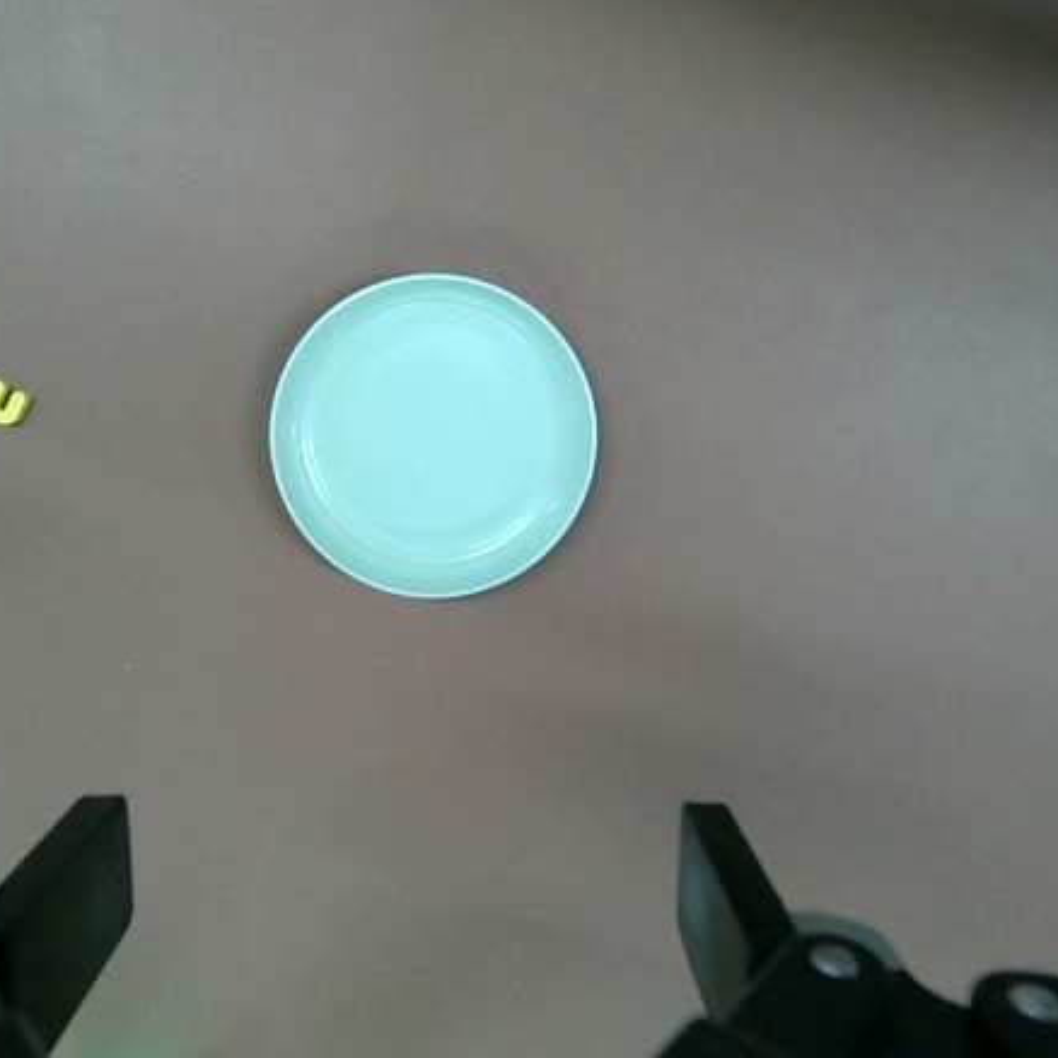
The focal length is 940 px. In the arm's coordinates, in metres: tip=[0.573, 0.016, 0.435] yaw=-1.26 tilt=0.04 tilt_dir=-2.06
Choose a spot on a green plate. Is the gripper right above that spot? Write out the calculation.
Green plate: at (433, 438)
Where the gripper would land: (431, 477)
Offset right in the image ≈ 0.002 m
Offset up in the image ≈ 0.025 m
Image right, in the arm's axes = (cos(yaw), sin(yaw)) = (cos(-1.26), sin(-1.26)) = (0.306, -0.952)
Image up, in the arm's axes = (-sin(yaw), cos(yaw)) = (0.952, 0.306)
Move = offset right × image right + offset up × image up = 0.002 × (0.306, -0.952) + 0.025 × (0.952, 0.306) = (0.024, 0.006) m
Target = tip + move = (0.573, 0.016) + (0.024, 0.006) = (0.597, 0.022) m
Length of the move = √(0.024² + 0.006²) = 0.025 m
Lined up (within 0.02 m)? 0.025 ≥ 0.02, so no
